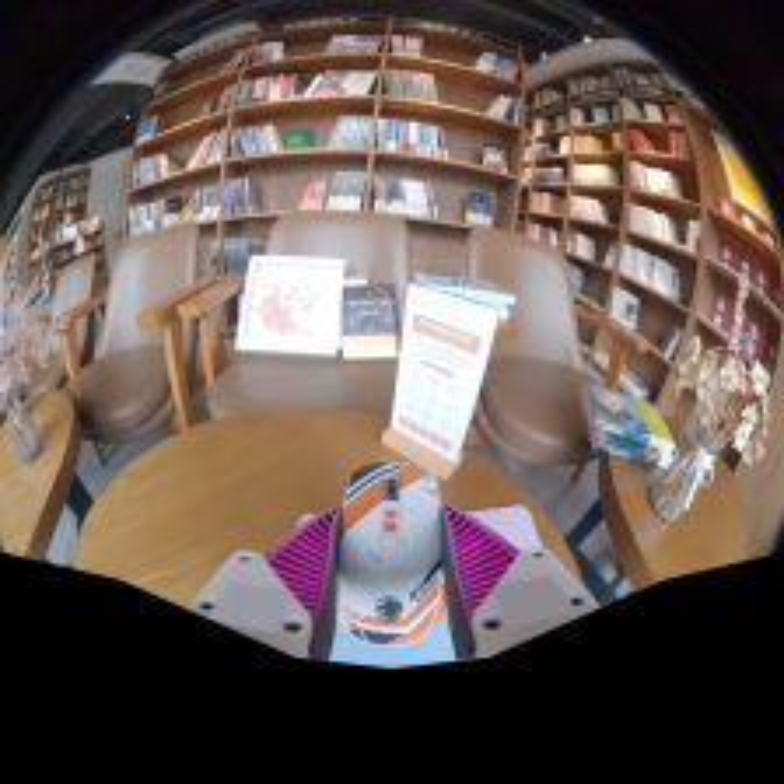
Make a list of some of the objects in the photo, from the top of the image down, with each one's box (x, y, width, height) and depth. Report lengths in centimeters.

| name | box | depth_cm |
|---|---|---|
| brown leather chair | [178, 214, 232, 206] | 84.3 |
| brown leather chair | [469, 228, 179, 238] | 69.2 |
| white framed picture | [234, 256, 112, 101] | 79.4 |
| white menu sign | [392, 284, 105, 178] | 31.1 |
| dark blue book | [343, 284, 56, 76] | 81.5 |
| wooden sign stand | [382, 427, 80, 53] | 40.3 |

